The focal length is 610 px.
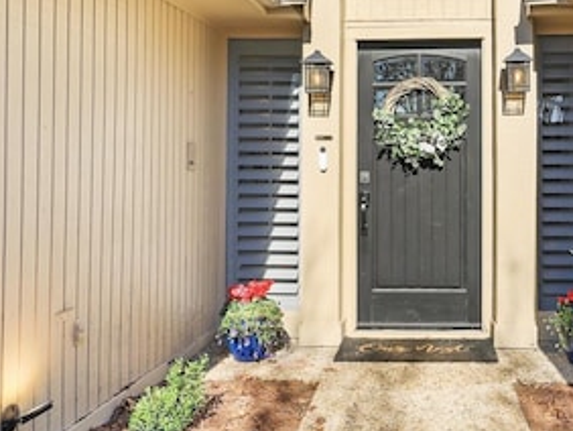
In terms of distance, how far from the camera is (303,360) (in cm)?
426

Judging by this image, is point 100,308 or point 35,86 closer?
point 35,86

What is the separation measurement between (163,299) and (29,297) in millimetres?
1258

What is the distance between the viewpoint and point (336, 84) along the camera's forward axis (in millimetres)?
4459

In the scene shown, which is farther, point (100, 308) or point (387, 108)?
point (387, 108)

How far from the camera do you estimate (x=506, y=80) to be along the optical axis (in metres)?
4.02

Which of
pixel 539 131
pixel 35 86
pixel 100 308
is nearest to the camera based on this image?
pixel 35 86

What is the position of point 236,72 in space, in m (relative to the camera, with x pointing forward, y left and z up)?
(4.78, 0.35, 1.11)

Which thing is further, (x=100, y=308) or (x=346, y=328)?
(x=346, y=328)

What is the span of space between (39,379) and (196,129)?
1989 mm

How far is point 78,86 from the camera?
3135 mm

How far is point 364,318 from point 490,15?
8.04ft

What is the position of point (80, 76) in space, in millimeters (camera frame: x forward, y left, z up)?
(3147, 943, 679)

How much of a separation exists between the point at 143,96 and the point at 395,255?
6.80 ft

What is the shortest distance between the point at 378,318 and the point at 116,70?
8.23ft

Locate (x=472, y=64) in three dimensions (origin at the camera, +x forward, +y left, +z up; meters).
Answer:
(4.31, -1.38, 1.13)

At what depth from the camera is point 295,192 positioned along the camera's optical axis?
4.74 meters

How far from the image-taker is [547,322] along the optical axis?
13.9 feet

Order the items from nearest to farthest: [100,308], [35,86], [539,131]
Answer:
[35,86] → [100,308] → [539,131]

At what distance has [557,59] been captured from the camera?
411cm

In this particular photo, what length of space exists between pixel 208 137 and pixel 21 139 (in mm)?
1937

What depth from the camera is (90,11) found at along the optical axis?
321cm

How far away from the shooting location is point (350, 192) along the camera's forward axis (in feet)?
15.0
